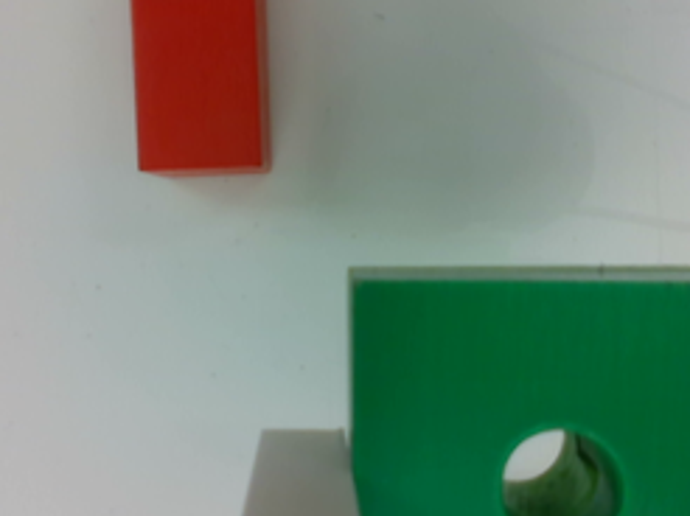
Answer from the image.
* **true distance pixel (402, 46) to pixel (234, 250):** 6.9 centimetres.
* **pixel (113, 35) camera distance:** 22.0 centimetres.
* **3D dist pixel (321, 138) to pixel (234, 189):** 2.6 centimetres.
